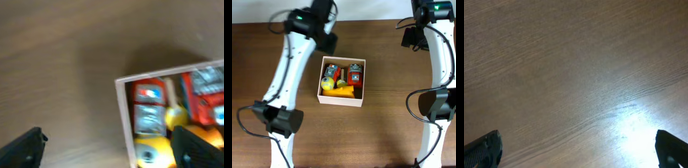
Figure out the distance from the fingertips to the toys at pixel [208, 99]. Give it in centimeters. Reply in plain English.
I estimate 23.4 cm.
